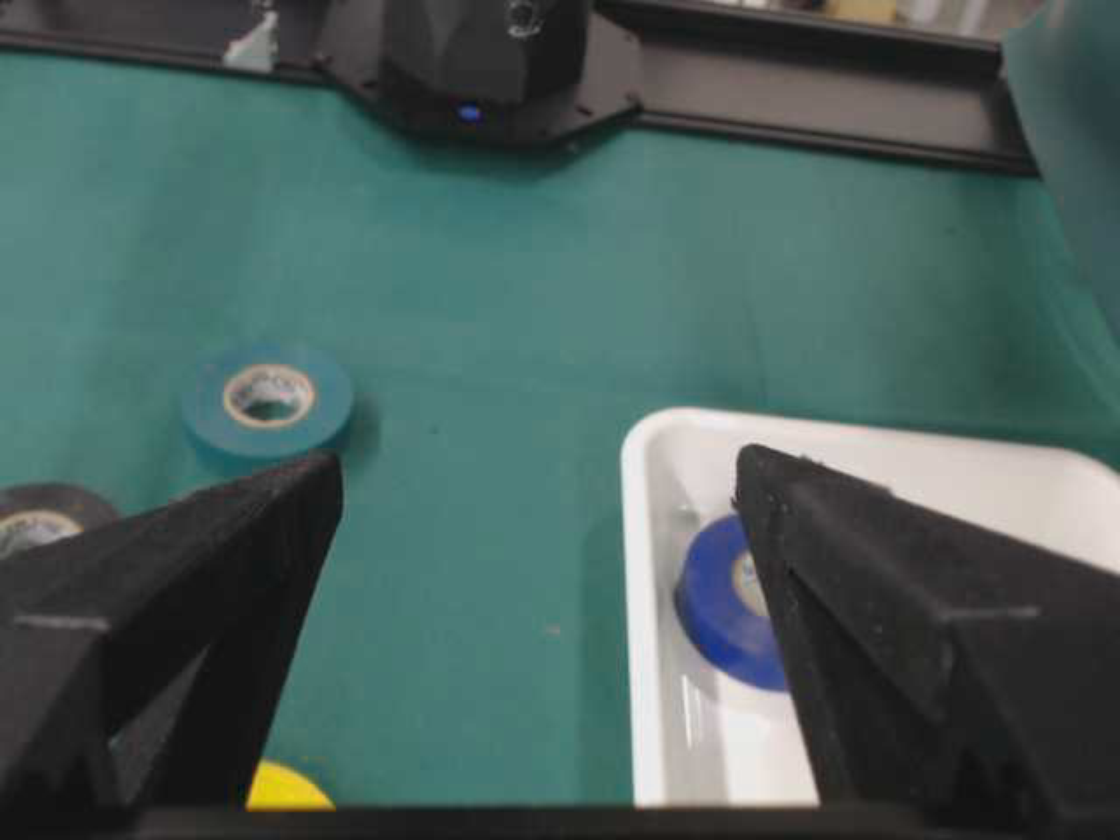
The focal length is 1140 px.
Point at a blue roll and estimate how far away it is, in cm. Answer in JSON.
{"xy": [718, 604], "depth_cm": 41.9}
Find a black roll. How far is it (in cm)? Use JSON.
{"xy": [35, 518], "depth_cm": 41.7}
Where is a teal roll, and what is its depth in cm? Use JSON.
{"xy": [268, 396], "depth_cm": 48.5}
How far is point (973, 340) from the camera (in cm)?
59.2
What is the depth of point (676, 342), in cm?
55.9
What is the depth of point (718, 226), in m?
0.63
